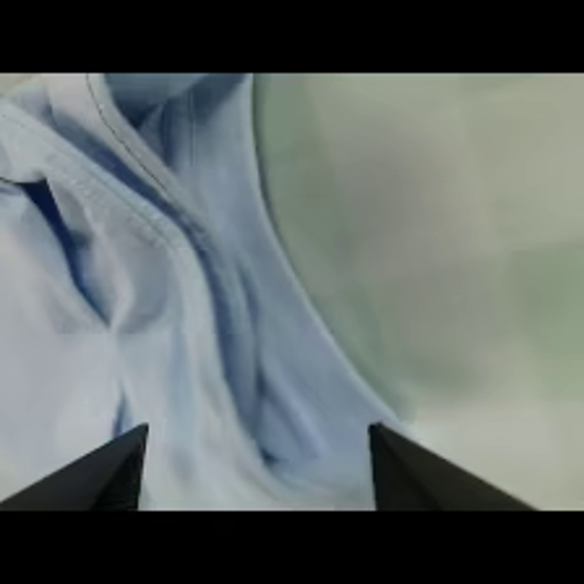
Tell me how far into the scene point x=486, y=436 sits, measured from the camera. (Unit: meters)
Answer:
0.193
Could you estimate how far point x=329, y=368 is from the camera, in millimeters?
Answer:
215
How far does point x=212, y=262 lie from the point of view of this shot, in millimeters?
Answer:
224
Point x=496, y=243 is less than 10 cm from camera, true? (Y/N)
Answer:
N.
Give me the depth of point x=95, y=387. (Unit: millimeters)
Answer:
279
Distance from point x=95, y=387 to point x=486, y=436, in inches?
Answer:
6.8
